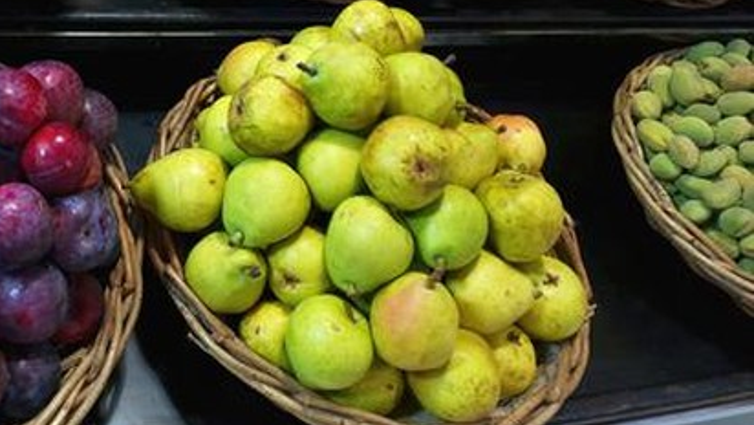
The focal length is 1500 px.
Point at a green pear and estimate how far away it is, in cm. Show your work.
Location: (365, 246)
Opposite edges: (363, 295), (366, 196)
Size in the image = sqrt((366 - 363)^2 + (295 - 196)^2) = 99 px
True size: about 6.9 cm
Distance from the camera = focal length * true size / size in the image = 1500 * 6.9 / 99 = 104.5 cm
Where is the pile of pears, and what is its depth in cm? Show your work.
Location: (368, 222)
Opposite edges: (215, 83), (540, 365)
Size in the image = sqrt((540 - 215)^2 + (365 - 83)^2) = 430 px
True size: about 31.0 cm
Distance from the camera = focal length * true size / size in the image = 1500 * 31.0 / 430 = 108.1 cm
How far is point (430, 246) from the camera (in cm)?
105.2
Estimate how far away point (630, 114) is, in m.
1.352
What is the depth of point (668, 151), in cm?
130.2
